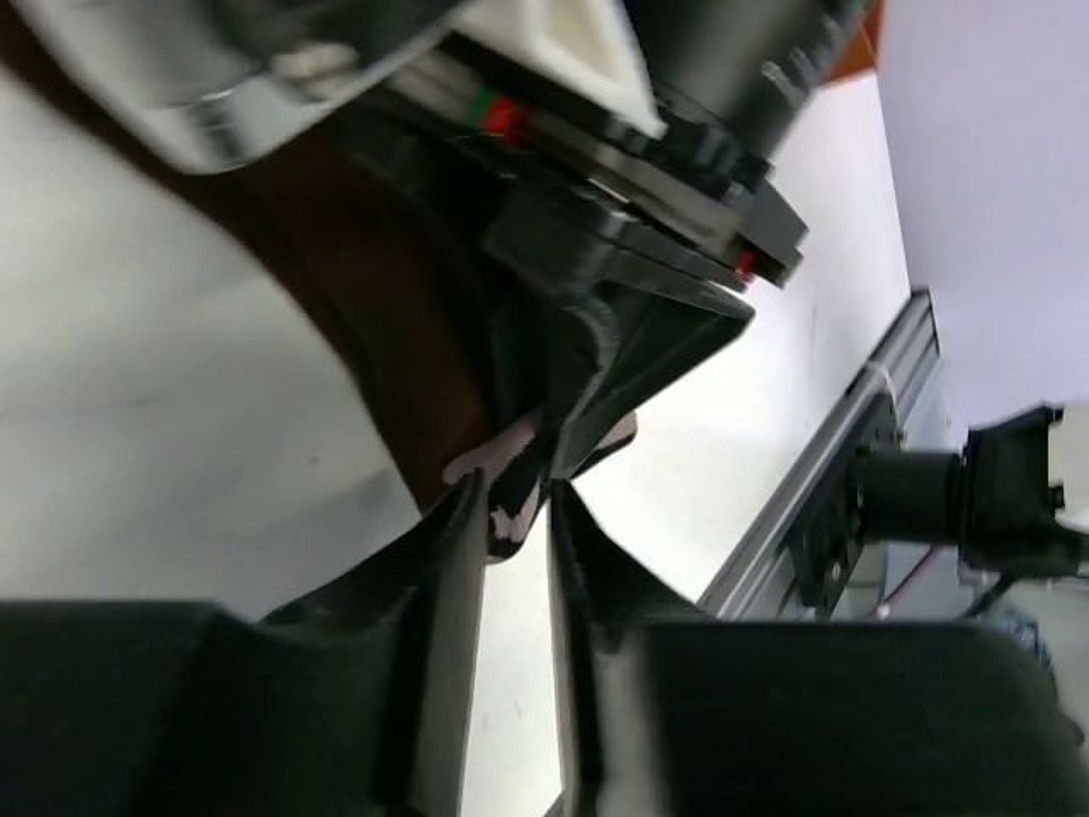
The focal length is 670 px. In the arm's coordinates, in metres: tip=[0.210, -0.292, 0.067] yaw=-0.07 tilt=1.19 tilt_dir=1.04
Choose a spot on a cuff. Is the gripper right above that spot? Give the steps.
Cuff: pixel (506, 509)
Where the gripper would land: (371, 488)
Offset right in the picture ≈ 0.025 m
Offset up in the picture ≈ -0.005 m
Picture right, in the arm's axes = (cos(yaw), sin(yaw)) = (cos(-0.07), sin(-0.07)) = (0.998, -0.070)
Picture up, in the arm's axes = (-sin(yaw), cos(yaw)) = (0.070, 0.998)
Move = offset right · picture right + offset up · picture up = 0.025 · (0.998, -0.070) + (-0.005) · (0.070, 0.998) = (0.025, -0.007) m
Target = tip + move = (0.210, -0.292) + (0.025, -0.007) = (0.235, -0.299) m
Length of the move = √(0.025² + (-0.007)²) = 0.026 m
Lined up (within 0.02 m)? 0.026 ≥ 0.02, so no
